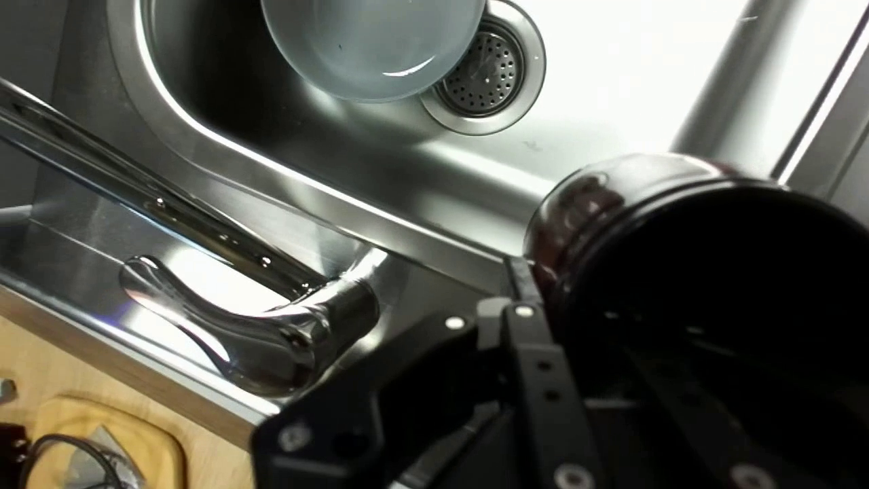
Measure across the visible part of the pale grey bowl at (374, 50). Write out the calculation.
Real size: about 15.0 cm
Opposite edges: (280, 51), (466, 51)
Size in pixels = 466 - 280 = 186 px
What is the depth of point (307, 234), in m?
0.343
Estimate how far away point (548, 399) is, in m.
0.089
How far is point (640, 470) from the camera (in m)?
0.082
